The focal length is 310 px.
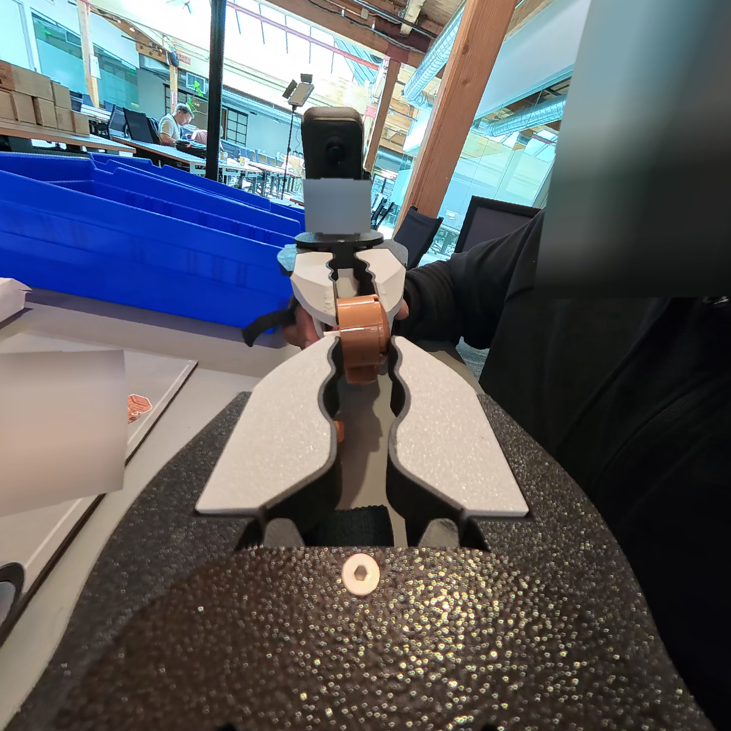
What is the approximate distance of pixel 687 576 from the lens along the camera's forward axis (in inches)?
6.82

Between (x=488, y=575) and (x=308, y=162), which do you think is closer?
(x=488, y=575)

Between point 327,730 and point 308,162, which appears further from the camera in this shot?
point 308,162

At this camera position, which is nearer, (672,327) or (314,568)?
(314,568)

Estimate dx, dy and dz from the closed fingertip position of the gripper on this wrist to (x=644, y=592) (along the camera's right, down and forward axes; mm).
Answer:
(176, 153, 50)

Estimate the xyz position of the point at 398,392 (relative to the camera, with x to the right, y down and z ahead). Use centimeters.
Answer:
(1.1, 0.9, 9.9)

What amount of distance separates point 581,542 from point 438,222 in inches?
41.20

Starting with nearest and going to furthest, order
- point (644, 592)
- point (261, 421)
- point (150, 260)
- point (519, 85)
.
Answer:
point (261, 421), point (644, 592), point (150, 260), point (519, 85)

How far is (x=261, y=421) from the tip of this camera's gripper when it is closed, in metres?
0.07

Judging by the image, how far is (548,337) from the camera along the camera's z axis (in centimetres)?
30.0

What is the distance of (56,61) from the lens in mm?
4570

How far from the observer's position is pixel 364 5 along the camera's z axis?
4030 millimetres

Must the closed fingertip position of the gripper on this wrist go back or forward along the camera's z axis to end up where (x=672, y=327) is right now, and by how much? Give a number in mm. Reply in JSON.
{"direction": "forward", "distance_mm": 57}

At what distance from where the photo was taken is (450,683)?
0.127 ft

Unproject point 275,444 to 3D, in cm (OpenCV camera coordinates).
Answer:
(-2.2, 2.0, 7.6)

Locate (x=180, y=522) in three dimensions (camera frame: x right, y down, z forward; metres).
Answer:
(-0.036, 0.030, 0.060)

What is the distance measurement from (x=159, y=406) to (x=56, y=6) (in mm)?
8004

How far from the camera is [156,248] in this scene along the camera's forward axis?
0.28 meters

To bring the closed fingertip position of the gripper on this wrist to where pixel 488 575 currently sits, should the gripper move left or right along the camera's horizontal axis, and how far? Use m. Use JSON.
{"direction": "right", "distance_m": 0.020}

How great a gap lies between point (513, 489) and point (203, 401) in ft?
0.77

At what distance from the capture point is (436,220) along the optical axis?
0.97 m

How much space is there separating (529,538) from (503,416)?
0.03 meters

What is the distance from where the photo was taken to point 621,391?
0.22m

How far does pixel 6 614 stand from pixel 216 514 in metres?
0.13

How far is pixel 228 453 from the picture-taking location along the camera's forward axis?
7.3cm

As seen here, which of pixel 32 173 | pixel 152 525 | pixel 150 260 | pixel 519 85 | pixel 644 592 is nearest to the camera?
pixel 152 525

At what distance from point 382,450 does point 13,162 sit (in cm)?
44.5
